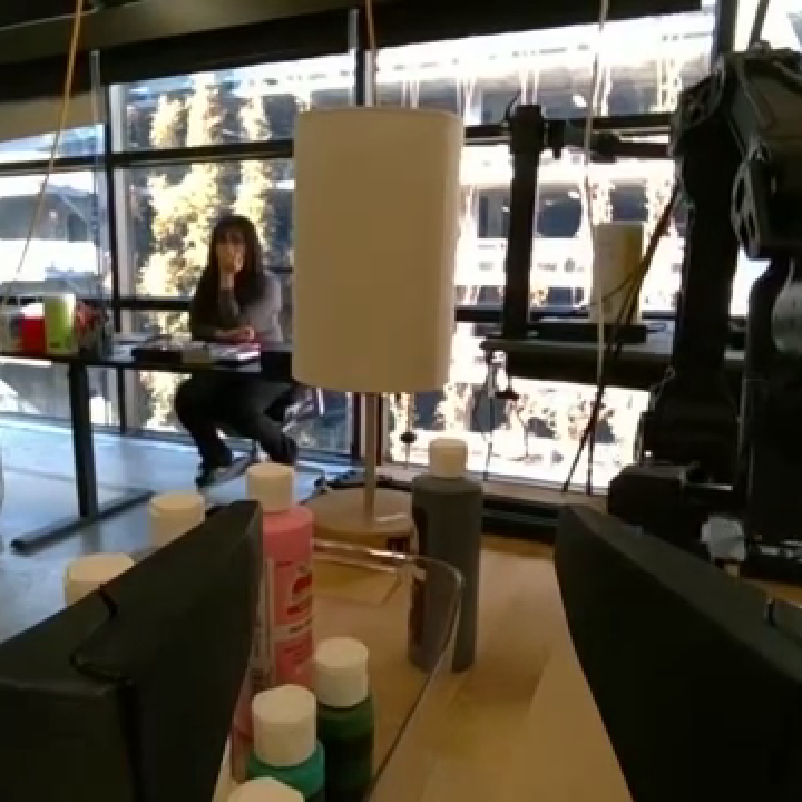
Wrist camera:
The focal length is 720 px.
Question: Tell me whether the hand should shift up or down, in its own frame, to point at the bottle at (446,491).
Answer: down

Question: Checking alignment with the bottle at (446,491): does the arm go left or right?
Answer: right

